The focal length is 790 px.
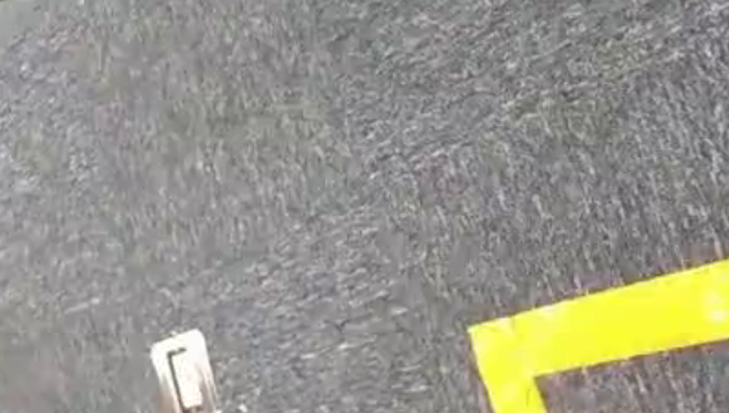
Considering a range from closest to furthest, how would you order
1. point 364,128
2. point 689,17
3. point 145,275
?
point 689,17 → point 364,128 → point 145,275

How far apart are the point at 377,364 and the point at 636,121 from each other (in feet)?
1.195

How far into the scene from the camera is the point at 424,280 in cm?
72.9

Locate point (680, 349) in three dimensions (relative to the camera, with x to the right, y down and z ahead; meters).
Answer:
(0.235, 0.107, 0.562)

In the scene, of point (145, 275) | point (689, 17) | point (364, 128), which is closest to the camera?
point (689, 17)

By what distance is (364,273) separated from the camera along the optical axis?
2.568ft

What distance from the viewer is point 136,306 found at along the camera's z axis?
1.066m

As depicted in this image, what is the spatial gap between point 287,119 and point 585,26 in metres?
0.354

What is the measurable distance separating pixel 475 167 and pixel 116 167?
22.41 inches

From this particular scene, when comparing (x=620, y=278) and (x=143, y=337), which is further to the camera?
(x=143, y=337)

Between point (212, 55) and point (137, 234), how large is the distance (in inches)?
10.81

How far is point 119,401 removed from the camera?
3.682 ft

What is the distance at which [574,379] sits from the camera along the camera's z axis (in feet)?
2.060

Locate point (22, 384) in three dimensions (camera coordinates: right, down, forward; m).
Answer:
(-0.518, 0.272, 1.307)

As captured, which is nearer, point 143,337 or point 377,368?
point 377,368

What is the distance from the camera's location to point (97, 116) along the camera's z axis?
3.528 ft

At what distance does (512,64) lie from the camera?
2.069ft

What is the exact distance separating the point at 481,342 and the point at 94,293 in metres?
0.642

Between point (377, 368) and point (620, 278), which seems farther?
point (377, 368)

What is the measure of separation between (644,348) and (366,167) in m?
0.313

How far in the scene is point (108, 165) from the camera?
42.18 inches

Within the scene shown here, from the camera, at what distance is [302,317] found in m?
0.855

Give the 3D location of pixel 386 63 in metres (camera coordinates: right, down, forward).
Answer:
(0.022, -0.133, 0.726)
